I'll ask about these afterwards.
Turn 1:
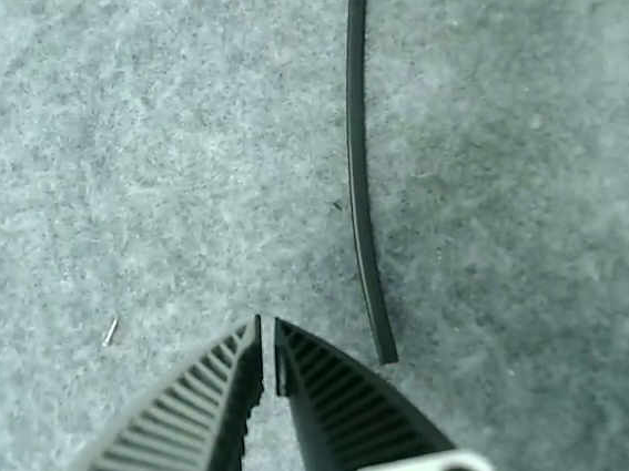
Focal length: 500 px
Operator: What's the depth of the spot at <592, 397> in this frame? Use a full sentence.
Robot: By my estimate, the spot at <592, 397> is 13.5 cm from the camera.
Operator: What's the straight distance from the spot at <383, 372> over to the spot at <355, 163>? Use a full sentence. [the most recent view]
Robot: The spot at <355, 163> lies at a distance from the spot at <383, 372> of about 6.4 cm.
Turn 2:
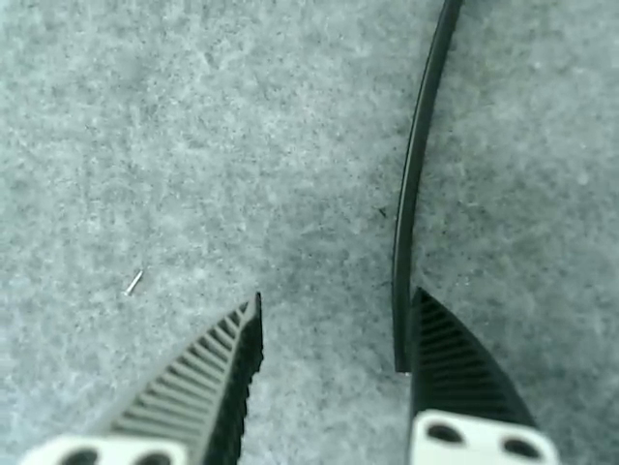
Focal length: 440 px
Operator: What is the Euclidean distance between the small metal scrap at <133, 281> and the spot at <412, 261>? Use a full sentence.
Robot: As the crow flies, the small metal scrap at <133, 281> to the spot at <412, 261> is 9.4 cm.
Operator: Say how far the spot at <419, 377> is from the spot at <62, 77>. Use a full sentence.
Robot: The straight-line distance between the spot at <419, 377> and the spot at <62, 77> is 15.0 cm.
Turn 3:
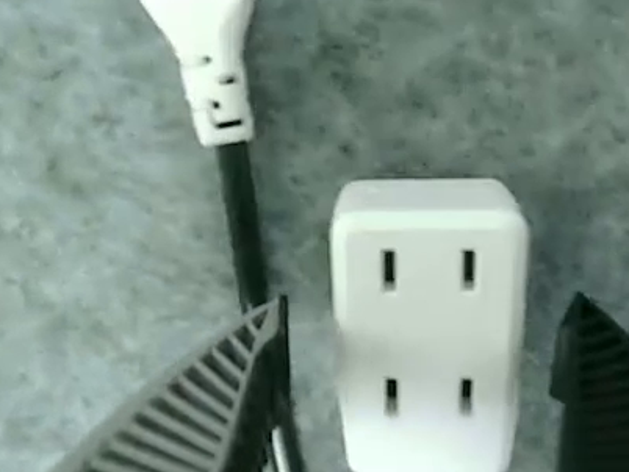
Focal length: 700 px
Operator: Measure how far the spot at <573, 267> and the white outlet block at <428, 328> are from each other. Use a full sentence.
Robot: From the spot at <573, 267> to the white outlet block at <428, 328> it is 3.5 cm.
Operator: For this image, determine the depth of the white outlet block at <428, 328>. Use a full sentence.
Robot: The camera sees the white outlet block at <428, 328> at a depth of 11.0 cm.
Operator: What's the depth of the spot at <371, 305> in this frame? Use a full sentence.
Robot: The spot at <371, 305> is at a depth of 11.0 cm.
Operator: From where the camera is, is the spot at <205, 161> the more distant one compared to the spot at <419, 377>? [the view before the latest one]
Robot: Yes
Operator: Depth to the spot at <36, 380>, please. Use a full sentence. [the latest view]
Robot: The range from the camera to the spot at <36, 380> is 14.4 cm.
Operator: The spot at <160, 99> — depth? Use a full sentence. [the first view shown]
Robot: Measured from the camera, the spot at <160, 99> is 17.4 cm away.
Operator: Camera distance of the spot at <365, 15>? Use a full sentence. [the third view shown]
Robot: The scene depth at the spot at <365, 15> is 12.3 cm.
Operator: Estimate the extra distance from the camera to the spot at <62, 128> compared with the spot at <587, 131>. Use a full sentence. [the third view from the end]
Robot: The range offset of the spot at <62, 128> beyond the spot at <587, 131> is 3.7 cm.
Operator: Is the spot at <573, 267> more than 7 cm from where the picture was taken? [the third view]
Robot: Yes
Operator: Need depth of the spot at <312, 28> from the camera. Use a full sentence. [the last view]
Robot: The z-distance from the camera to the spot at <312, 28> is 12.5 cm.
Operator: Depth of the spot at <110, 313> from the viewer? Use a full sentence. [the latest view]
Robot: Seen from the camera, the spot at <110, 313> lies at a depth of 14.0 cm.
